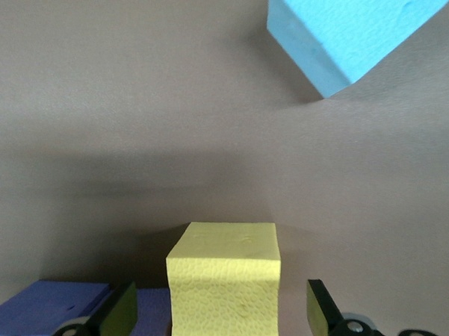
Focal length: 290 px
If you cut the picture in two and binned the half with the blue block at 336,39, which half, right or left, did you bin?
right
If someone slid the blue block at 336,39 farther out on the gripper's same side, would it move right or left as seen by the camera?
right
